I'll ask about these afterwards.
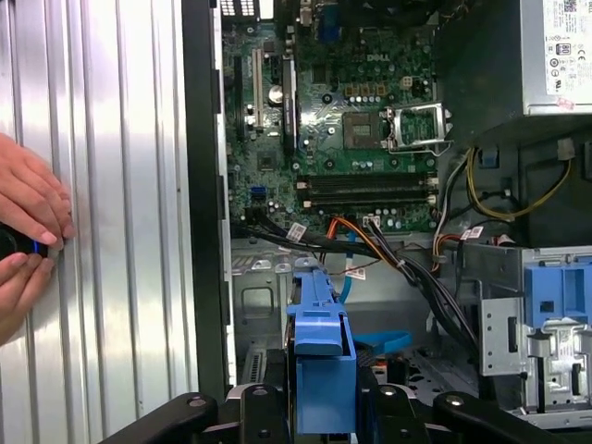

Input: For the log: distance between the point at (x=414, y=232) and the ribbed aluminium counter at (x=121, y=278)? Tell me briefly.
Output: roughly 0.347 m
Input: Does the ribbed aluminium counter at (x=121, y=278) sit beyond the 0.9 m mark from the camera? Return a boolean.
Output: False
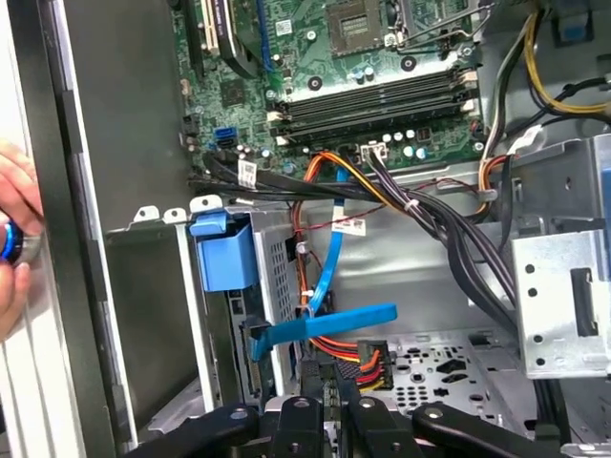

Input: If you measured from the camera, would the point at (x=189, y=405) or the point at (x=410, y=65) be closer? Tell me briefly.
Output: The point at (x=189, y=405), it seems.
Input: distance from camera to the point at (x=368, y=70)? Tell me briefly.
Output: I'd estimate 0.295 m.
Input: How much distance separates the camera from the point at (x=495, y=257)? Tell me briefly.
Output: Roughly 0.215 m from the viewpoint.
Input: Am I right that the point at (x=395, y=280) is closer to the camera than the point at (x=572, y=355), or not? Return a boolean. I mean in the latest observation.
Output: False
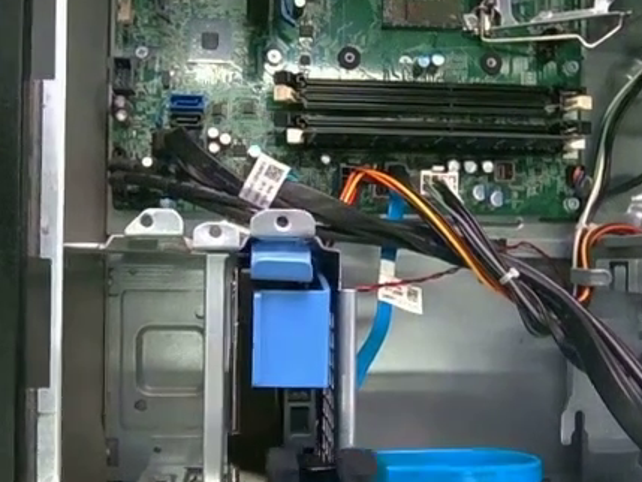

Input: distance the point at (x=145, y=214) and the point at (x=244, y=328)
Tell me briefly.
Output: About 0.040 m, straight-line.
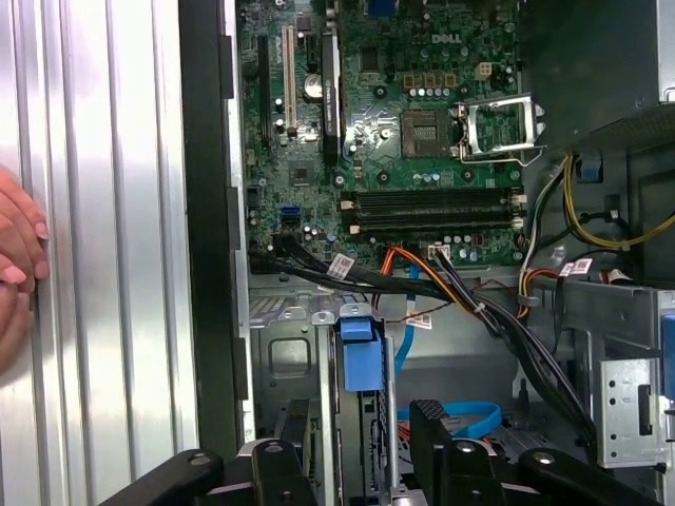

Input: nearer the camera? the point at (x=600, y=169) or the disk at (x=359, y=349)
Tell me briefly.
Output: The disk at (x=359, y=349) is nearer.
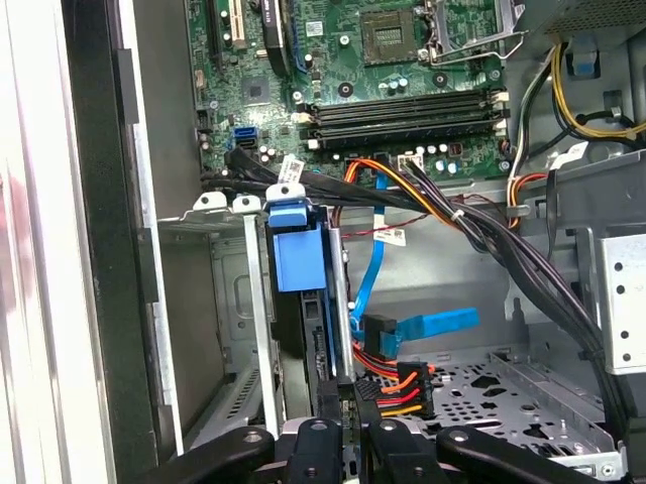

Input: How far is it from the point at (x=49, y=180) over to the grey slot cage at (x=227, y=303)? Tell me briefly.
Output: The distance is about 0.187 m.
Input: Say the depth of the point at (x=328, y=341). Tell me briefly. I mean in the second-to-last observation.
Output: I'd say 0.228 m.
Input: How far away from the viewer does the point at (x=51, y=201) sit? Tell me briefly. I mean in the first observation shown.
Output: It's 0.391 m away.
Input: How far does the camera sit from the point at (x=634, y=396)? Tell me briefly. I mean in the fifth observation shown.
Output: It's about 0.191 m away.
